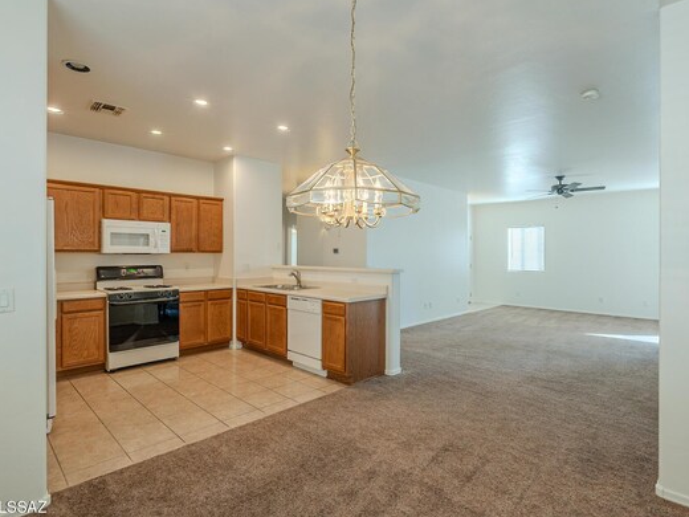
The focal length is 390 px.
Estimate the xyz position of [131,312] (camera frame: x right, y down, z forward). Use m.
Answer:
(-2.51, 0.63, 4.67)

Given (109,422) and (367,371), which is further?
(367,371)

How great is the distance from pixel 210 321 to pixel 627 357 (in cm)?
584

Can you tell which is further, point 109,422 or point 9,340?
point 109,422

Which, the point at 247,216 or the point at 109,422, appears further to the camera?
the point at 247,216

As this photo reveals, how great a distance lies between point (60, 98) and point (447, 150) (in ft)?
14.6

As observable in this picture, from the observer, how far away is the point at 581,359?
17.0 feet

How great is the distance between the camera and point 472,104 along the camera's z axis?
365 centimetres

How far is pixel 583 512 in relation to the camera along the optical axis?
2115mm

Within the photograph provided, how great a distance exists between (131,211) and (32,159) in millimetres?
3081

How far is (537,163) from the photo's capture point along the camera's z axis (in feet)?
19.4

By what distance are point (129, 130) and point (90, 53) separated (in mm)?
1897

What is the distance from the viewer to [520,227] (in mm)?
10272

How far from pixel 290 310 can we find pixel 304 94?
2.52 meters

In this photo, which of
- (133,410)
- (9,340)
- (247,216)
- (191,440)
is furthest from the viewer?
(247,216)

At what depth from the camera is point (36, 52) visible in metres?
2.19

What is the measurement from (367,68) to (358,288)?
2725 millimetres

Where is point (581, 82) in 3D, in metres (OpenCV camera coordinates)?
(1.98, -1.47, 3.15)

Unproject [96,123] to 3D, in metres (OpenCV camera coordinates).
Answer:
(-2.78, -1.51, 4.38)

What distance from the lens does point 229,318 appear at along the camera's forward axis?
5.67 meters

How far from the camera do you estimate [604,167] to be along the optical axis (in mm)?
6148

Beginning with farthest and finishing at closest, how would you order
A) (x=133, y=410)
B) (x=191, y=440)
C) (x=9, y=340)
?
(x=133, y=410), (x=191, y=440), (x=9, y=340)

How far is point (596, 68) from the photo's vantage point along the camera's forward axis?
2900mm
